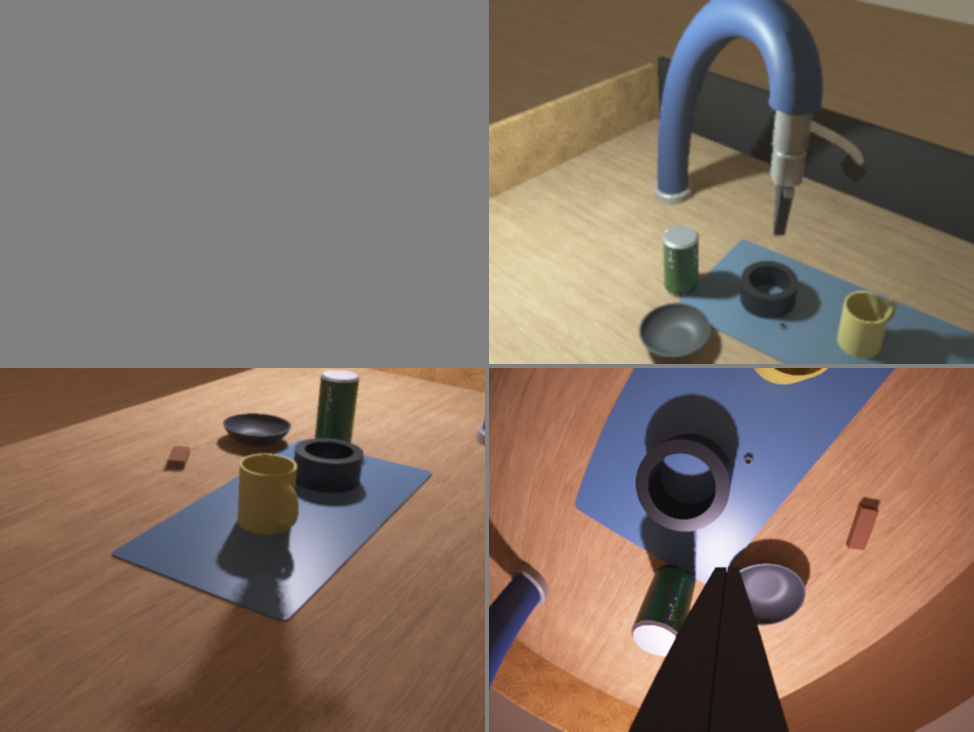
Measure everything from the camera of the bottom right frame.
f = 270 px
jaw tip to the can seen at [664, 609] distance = 0.186 metres.
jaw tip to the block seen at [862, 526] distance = 0.260 metres.
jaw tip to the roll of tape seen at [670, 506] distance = 0.194 metres.
